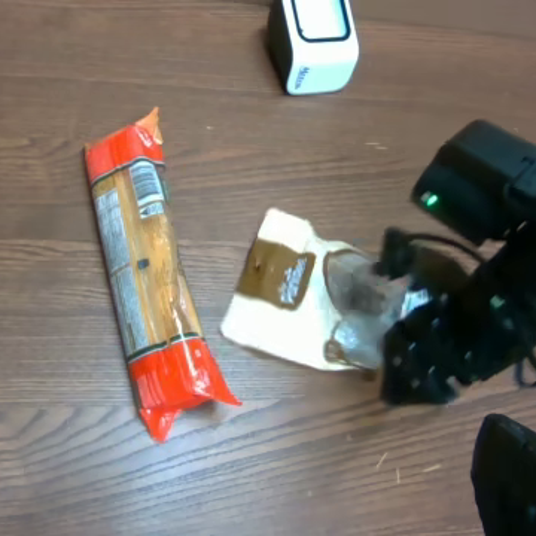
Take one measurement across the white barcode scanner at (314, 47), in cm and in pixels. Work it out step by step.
Real span ~ 10.7 cm
Opposite edges: (270, 47), (358, 47)
Apparent span = 358 - 270 = 88 px
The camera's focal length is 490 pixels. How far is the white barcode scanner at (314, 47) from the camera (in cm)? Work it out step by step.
Distance from the camera = focal length * real span / apparent span = 490 * 10.7 / 88 = 59.6 cm
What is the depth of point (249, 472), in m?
0.419
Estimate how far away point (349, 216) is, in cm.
55.0
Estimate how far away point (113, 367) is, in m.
0.435
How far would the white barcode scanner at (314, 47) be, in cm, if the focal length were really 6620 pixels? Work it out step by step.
Distance from the camera = focal length * real span / apparent span = 6620 * 10.7 / 88 = 804.9 cm
